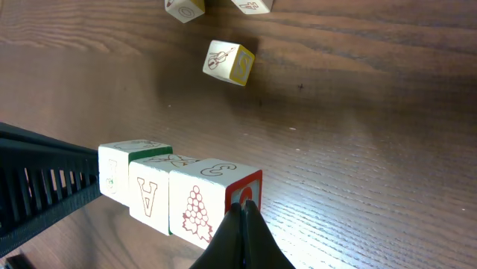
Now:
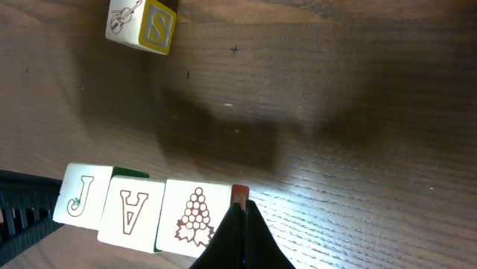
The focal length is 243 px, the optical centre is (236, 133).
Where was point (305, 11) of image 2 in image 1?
[361, 63]
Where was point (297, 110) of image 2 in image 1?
[350, 138]
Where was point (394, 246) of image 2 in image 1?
[429, 255]
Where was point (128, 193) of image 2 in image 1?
moved
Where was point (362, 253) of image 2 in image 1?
[400, 259]
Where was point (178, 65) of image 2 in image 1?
[253, 95]
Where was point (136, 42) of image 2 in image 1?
[227, 77]
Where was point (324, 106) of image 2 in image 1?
[373, 136]
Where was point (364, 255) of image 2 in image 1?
[401, 260]
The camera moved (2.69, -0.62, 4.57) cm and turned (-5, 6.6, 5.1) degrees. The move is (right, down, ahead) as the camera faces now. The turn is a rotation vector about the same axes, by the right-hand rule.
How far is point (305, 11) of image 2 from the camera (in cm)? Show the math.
Same point in image 1: (361, 63)
Lens distortion: small
With the camera's turn undone = (361, 63) rotated by (5, -6.6, -5.1) degrees = (323, 34)
Disparity in y = 34 - 11 = 23 px
Pixels from centre = 34 - 133 = -99 px
Depth = (focal length * move down - pixels from centre * move ahead) / disparity = (243 * (-0.62) - (-99) * 4.57) / 23 = (-150.66 - (-452.43)) / 23 = 301.77 / 23 = 13.1 cm
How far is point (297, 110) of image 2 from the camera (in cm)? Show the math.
Same point in image 1: (350, 138)
Lens distortion: small
With the camera's turn undone = (350, 138) rotated by (5, -6.6, -5.1) degrees = (317, 108)
Disparity in x = 317 - 297 = 20 px
Pixels from centre = 317 - 236 = 81 px
Depth = (focal length * move right - pixels from centre * move ahead) / disparity = (243 * 2.69 - 81 * 4.57) / 20 = (653.67 - 370.17) / 20 = 283.5 / 20 = 14.2 cm
